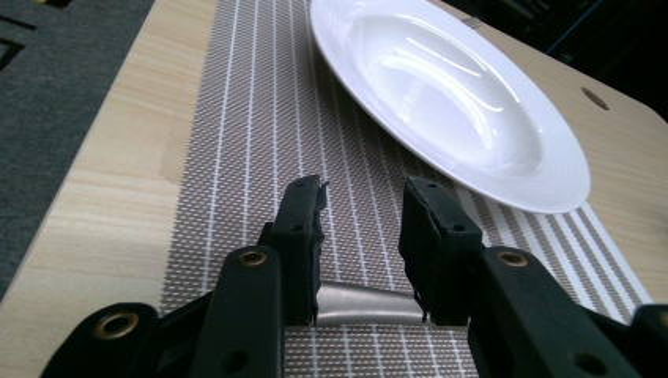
Is the separation between the knife at (366, 304) and the camera under 20 centimetres? Return JSON. -> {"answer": true}
From where the camera stands, is the surface at (60, 148) or the surface at (292, 293) closer? Return JSON. -> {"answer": "surface at (292, 293)"}
Where along the depth axis is the surface at (104, 122), counting from the camera? Measure in centimeters. Return JSON. -> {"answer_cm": 13.6}
Give me the depth of the surface at (452, 254). Measure in centimeters. Return JSON. -> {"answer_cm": 7.4}
Let me check the distance from the knife at (366, 304) to the surface at (564, 66). Measure in centimeters. Return JSON. -> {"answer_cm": 59.3}
Let me know the depth of the surface at (564, 66). Measure in centimeters. Return JSON. -> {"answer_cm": 54.0}
How far away does the surface at (103, 254) sit from the point where this was shot? Measure in centimeters. Return JSON. -> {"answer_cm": 10.8}
